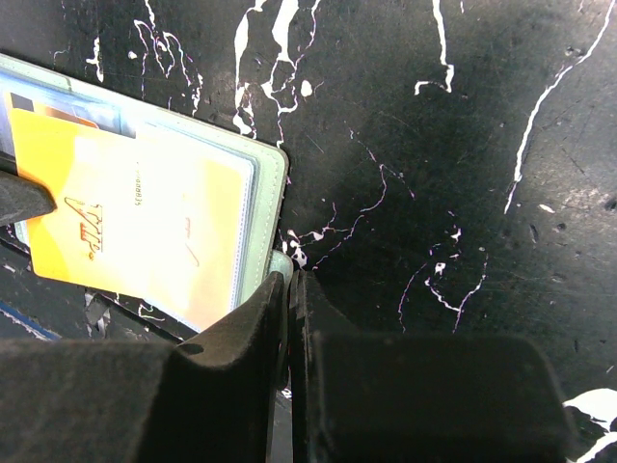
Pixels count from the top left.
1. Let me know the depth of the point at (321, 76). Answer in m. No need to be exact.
0.12
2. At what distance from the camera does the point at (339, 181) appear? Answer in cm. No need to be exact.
13
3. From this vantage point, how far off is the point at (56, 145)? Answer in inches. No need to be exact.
6
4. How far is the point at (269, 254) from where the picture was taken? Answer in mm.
148
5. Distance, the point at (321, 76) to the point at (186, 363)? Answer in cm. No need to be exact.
10
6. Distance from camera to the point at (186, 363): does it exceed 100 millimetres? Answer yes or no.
No
